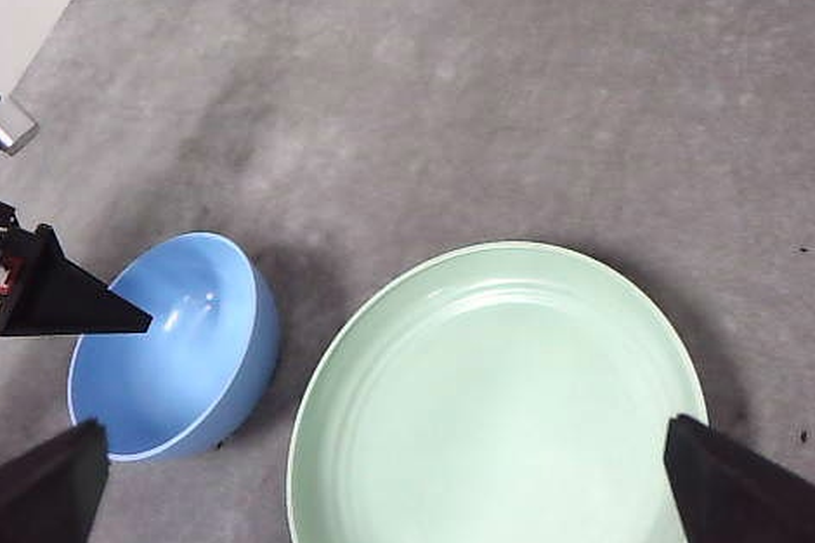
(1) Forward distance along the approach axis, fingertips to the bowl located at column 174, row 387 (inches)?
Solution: 12.3 inches or so.
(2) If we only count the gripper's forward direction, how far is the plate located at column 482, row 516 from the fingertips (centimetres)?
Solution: About 18.0 centimetres, forward only.
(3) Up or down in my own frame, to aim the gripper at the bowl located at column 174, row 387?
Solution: To aim directly at the bowl located at column 174, row 387, the end effector must shift, in its own frame, down.
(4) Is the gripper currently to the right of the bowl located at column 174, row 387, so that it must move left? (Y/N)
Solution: Y
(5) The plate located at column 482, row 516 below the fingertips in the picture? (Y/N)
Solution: Y.
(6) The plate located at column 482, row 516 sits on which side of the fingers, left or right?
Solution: Right, as far as I can tell.
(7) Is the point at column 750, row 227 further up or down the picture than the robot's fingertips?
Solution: The point at column 750, row 227 is further up in the picture.
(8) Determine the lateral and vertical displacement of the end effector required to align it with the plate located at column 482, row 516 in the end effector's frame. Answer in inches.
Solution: The gripper should go 1.7 inches right and 6.4 inches down.
